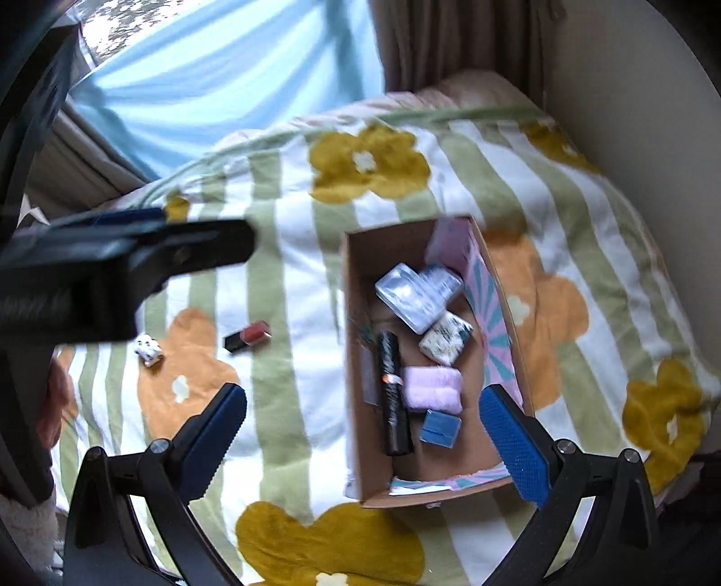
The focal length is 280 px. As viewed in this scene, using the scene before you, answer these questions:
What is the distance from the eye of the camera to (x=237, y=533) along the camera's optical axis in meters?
0.263

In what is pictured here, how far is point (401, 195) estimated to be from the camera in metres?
0.431

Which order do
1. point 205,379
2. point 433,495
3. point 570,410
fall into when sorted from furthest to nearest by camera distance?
1. point 205,379
2. point 570,410
3. point 433,495

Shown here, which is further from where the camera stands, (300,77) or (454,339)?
(300,77)

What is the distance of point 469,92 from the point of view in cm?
52.3

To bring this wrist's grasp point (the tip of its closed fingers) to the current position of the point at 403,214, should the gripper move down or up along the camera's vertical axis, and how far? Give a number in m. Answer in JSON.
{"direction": "up", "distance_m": 0.183}

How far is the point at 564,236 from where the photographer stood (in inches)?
13.65

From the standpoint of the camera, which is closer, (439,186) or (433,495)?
(433,495)

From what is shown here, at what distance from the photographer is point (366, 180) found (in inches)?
18.60

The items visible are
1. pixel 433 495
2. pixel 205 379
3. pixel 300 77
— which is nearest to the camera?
pixel 433 495

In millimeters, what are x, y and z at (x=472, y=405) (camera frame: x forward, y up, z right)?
(298, -115, 136)

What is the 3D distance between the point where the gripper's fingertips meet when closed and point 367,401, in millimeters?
151

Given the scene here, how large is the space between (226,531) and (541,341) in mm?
516

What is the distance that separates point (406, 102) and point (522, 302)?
1.971 ft

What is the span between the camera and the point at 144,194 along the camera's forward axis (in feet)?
2.173

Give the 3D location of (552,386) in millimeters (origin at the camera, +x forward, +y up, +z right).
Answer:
(281, -99, 246)

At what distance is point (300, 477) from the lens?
12.09 inches

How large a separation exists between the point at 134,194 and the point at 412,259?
982 mm

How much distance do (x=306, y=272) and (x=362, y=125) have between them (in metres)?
0.378

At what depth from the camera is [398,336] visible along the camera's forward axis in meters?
0.363

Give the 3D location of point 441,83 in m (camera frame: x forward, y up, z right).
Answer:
(0.569, 0.635, 0.235)

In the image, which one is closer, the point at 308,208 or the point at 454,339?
the point at 454,339

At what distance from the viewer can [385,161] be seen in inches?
18.51

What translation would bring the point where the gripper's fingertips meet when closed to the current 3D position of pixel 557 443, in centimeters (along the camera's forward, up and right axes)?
(-6.8, -0.5, 6.0)

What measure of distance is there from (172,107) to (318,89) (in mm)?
506

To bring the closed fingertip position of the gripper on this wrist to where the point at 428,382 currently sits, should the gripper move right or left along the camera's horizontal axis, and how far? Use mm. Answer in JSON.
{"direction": "right", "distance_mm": 79}

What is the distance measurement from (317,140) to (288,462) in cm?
61.8
